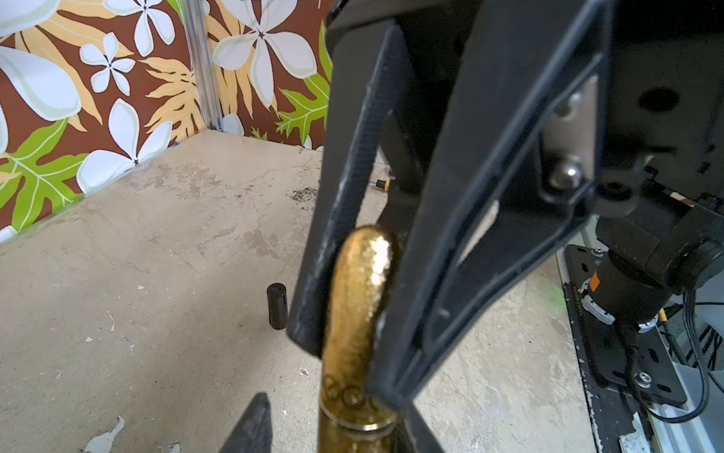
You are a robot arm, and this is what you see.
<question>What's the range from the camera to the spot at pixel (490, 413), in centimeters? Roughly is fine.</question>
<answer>31 centimeters</answer>
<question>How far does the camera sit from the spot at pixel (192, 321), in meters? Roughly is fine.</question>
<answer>0.35 meters</answer>
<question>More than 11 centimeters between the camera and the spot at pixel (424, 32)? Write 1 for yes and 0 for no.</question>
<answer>0</answer>
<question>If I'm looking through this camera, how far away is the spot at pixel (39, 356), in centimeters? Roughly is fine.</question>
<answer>30 centimeters</answer>
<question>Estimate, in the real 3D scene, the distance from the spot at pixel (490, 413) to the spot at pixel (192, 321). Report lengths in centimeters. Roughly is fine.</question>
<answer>31 centimeters</answer>
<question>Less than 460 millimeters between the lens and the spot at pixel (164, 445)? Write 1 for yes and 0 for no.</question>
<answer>1</answer>
